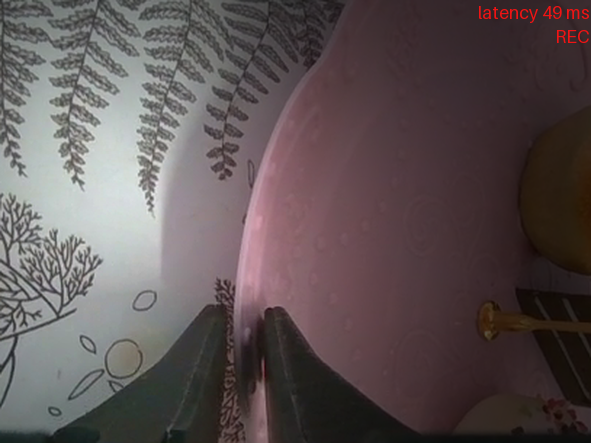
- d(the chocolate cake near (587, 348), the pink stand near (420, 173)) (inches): 4
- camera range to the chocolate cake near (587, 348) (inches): 9
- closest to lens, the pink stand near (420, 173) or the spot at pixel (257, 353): spot at pixel (257, 353)
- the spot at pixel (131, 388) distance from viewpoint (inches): 4
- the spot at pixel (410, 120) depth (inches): 8
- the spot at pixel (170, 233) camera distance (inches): 6
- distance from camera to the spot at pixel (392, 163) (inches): 8
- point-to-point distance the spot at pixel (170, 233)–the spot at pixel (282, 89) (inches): 2
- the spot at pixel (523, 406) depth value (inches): 8
